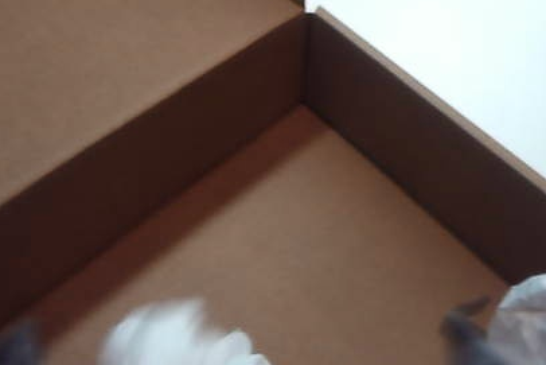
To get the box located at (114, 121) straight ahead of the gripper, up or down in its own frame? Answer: down
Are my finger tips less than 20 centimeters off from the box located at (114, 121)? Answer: yes
